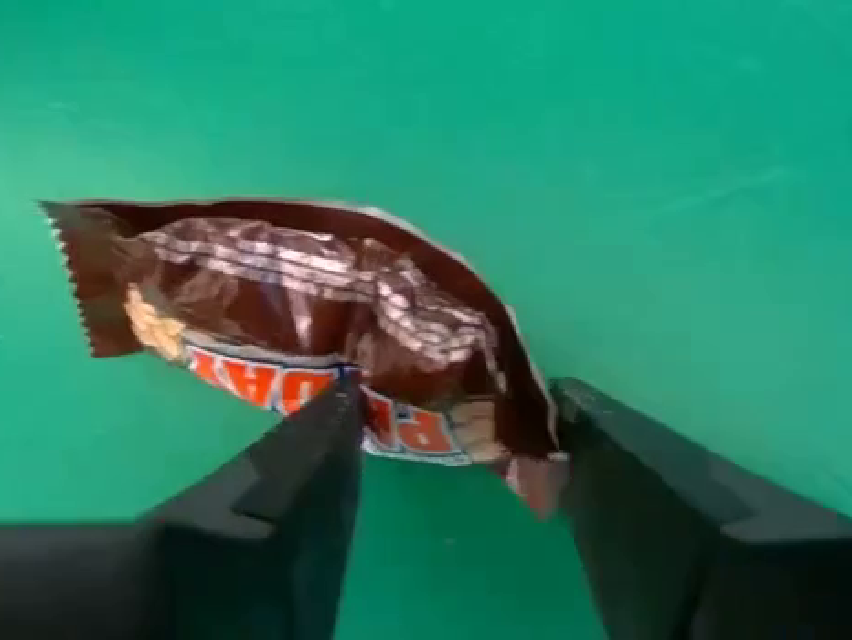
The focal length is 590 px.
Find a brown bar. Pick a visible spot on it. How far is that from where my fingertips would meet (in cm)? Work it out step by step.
Where the fingertips would meet: at (453, 407), depth ≈ 10.9 cm
Brown bar: at (308, 320), depth ≈ 9.7 cm
Forward = object depth − fingertip depth = 9.7 − 10.9 = -1.2 cm
Right of the fingertips ≈ -2.5 cm
Down from the fingertips ≈ -1.6 cm
Distance = √(forward² + right² + down²) = √((-1.2)² + (-2.5)² + (-1.6)²) = 3.2 cm
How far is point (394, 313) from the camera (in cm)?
9.5
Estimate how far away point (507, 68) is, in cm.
12.6
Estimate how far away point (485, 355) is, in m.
0.09
